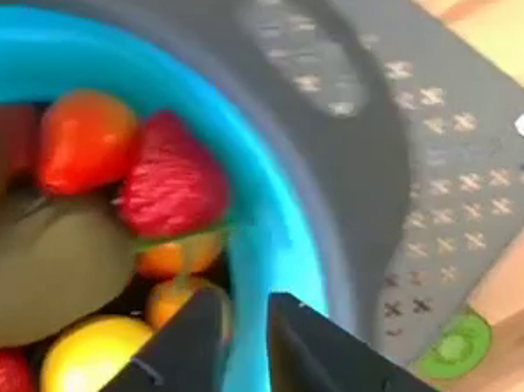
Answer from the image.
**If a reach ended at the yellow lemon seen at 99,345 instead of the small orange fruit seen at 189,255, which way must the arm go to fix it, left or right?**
Right.

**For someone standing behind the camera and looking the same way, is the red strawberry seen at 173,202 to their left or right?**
Left.

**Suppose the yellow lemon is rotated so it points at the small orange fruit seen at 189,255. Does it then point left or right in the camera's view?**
Right.

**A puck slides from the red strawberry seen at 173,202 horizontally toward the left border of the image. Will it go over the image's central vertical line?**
No.

